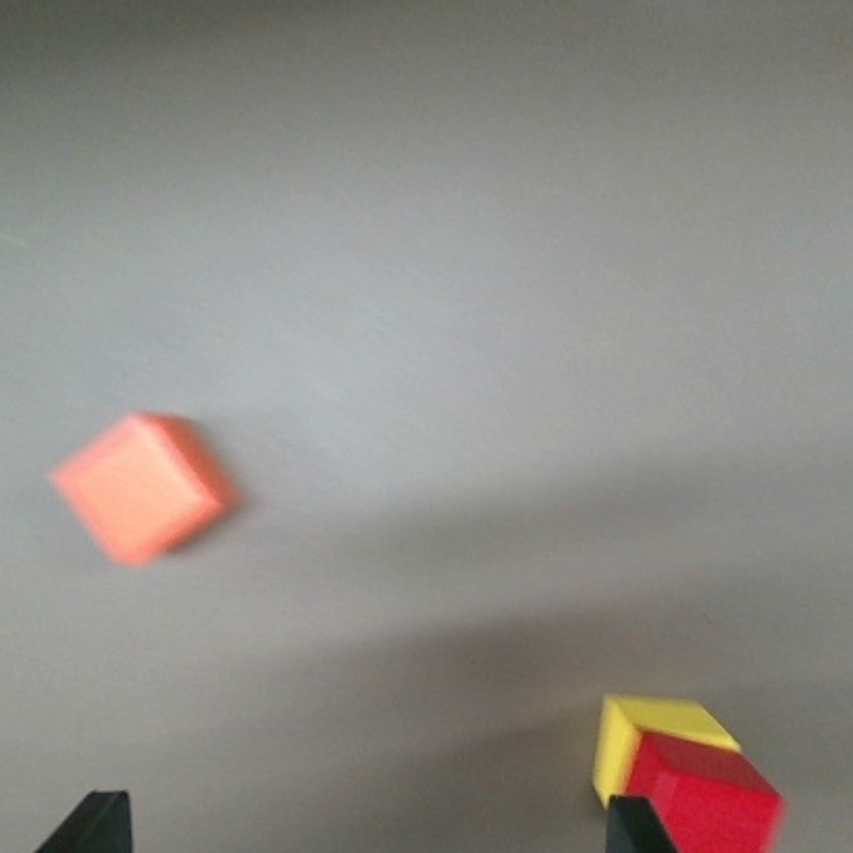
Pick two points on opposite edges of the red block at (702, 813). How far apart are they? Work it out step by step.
True size ~ 6.1 cm
Endpoints: (627, 790), (772, 836)
Size in the image = sqrt((772 - 627)**2 + (836 - 790)**2) = 152 px
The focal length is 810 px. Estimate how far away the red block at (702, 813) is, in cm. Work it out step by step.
Distance from the camera = focal length * true size / size in the image = 810 * 6.1 / 152 = 32.5 cm
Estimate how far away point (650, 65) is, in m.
0.377
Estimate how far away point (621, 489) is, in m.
0.400
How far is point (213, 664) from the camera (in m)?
0.408
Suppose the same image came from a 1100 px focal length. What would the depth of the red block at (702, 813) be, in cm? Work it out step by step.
Distance from the camera = focal length * true size / size in the image = 1100 * 6.1 / 152 = 44.1 cm
